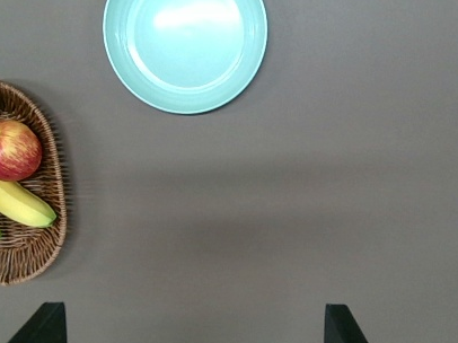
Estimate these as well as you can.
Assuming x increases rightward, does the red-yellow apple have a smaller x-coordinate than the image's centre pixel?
yes

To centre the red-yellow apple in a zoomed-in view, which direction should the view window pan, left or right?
left

